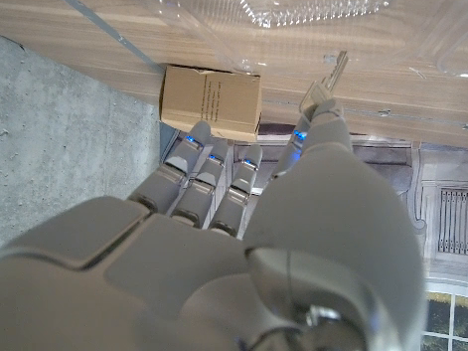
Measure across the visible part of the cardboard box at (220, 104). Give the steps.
Real span ≈ 15.3 cm
Edges: (162, 96), (260, 110)
Apparent span = sqrt((260 - 162)^2 + (110 - 96)^2) = 99 px
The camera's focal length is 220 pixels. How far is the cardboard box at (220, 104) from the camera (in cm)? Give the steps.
Depth = focal length * real span / apparent span = 220 * 15.3 / 99 = 34.0 cm
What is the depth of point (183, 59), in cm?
31.9
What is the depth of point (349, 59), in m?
0.25
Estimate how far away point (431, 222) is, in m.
0.70
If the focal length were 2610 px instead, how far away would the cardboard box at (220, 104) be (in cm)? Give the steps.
Depth = focal length * real span / apparent span = 2610 * 15.3 / 99 = 403.4 cm
